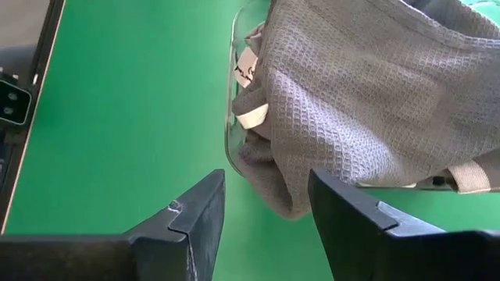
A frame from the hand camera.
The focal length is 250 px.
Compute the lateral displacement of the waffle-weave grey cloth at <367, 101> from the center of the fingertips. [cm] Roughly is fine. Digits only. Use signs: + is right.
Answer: 7
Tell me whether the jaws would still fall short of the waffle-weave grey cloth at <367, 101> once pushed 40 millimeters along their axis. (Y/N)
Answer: Y.
